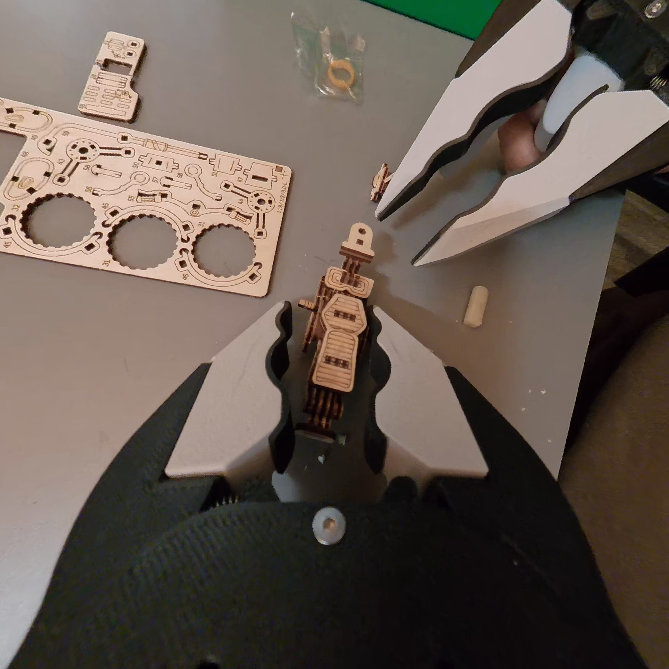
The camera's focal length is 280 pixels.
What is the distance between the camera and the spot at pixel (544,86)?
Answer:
around 117 millimeters
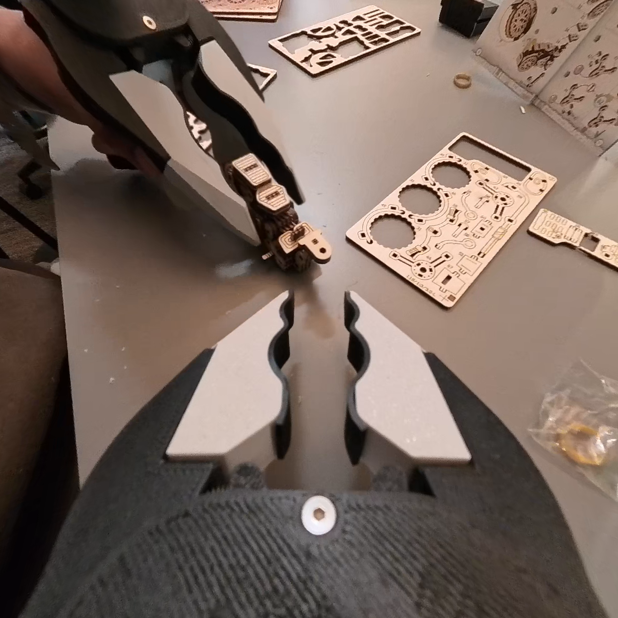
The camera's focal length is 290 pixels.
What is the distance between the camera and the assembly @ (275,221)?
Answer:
around 179 millimeters
